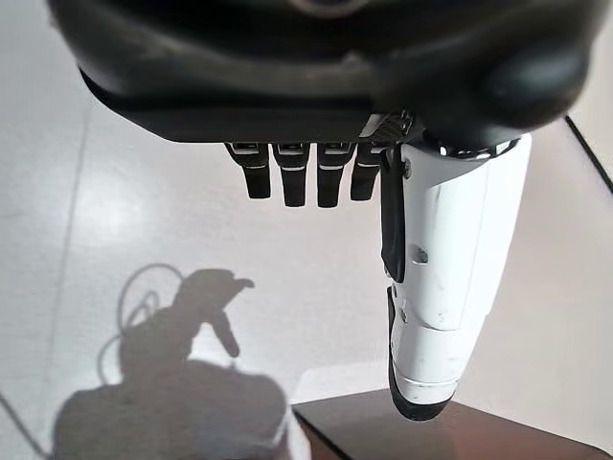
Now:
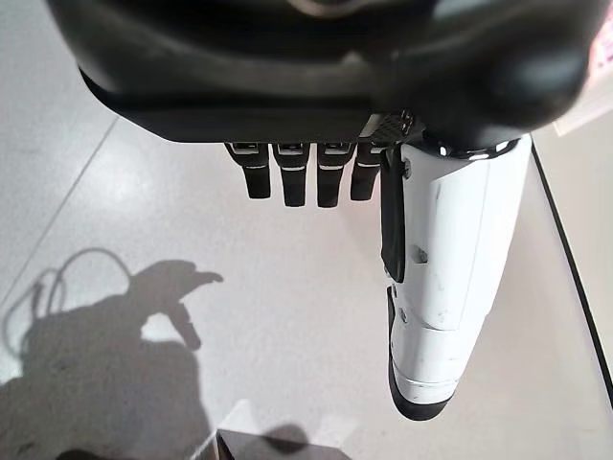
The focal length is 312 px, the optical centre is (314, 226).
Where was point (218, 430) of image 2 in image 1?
[292, 406]
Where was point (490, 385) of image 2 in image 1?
[533, 281]
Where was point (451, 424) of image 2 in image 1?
[506, 328]
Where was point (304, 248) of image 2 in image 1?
[312, 213]
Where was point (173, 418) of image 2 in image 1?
[248, 410]
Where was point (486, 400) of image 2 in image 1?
[533, 296]
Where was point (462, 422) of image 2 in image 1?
[516, 323]
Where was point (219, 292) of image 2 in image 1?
[247, 283]
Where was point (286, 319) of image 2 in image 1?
[320, 286]
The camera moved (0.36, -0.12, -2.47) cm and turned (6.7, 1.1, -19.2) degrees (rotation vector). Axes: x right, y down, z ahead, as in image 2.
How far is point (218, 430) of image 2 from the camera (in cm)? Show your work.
In image 1: (292, 406)
Lens distortion: small
Without the rotation = (292, 406) rotated by (-6.7, -1.1, 19.2) degrees = (215, 438)
Parallax in y = 438 - 430 = 8 px, too small to triangulate
Depth ~ 53.3 cm
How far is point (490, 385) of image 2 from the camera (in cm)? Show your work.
In image 1: (533, 281)
Lens distortion: small
Without the rotation = (533, 281) rotated by (-6.7, -1.1, 19.2) degrees = (496, 389)
Parallax in x = 496 - 490 = 6 px, too small to triangulate
Depth ~ 89.7 cm
